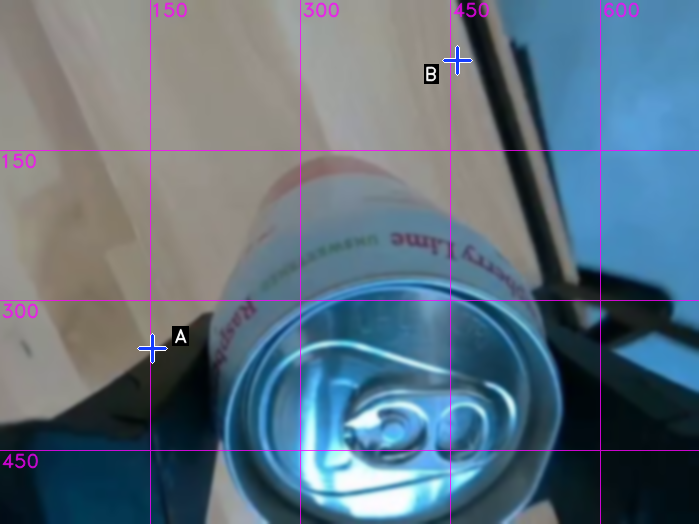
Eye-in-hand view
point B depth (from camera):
24.5 cm.
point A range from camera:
29.1 cm.
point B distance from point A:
24.3 cm.
